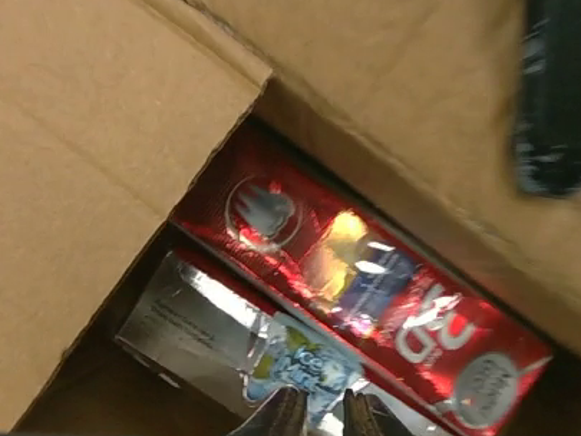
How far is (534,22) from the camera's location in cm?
9.2

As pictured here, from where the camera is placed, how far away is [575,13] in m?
0.088

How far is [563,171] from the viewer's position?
0.359ft

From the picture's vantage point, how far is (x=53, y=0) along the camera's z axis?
0.124m

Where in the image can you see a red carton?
(363, 280)

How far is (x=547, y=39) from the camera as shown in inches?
3.60

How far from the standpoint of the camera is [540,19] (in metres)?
0.090
